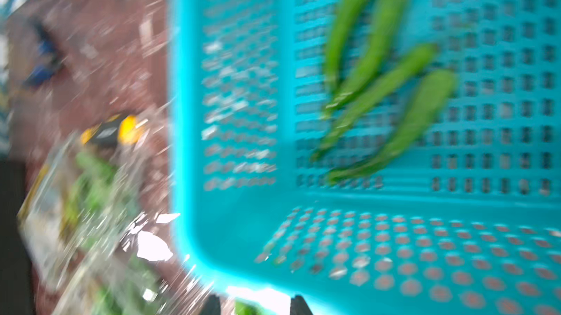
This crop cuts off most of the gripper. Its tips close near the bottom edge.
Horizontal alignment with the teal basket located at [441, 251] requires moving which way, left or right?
right
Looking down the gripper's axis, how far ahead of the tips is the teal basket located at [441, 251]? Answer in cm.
3.5cm
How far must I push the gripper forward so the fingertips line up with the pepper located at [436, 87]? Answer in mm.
95mm
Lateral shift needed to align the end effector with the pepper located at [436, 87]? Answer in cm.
right 11.6cm
